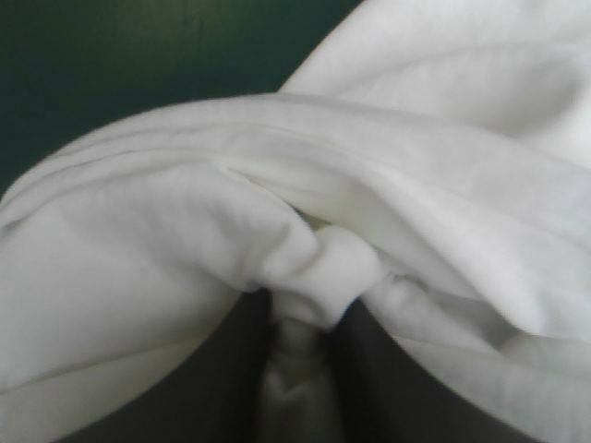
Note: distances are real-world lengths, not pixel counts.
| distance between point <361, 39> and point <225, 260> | 7.4 cm |
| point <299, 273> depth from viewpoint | 9.9 cm |
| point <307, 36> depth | 13.5 cm |
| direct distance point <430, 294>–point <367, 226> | 2.2 cm |
